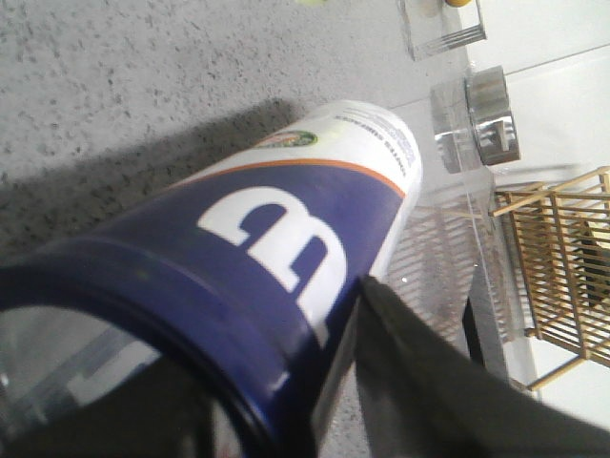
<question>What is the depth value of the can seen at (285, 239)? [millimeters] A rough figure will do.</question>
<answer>101 millimeters</answer>
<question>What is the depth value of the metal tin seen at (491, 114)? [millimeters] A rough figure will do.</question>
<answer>1049 millimeters</answer>
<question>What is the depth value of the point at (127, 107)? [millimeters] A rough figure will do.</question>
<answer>167 millimeters</answer>
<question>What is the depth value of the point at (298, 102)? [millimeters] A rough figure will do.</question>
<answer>294 millimeters</answer>
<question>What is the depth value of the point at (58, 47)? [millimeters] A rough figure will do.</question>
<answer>147 millimeters</answer>
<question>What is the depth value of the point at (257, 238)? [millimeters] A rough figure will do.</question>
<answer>97 millimeters</answer>
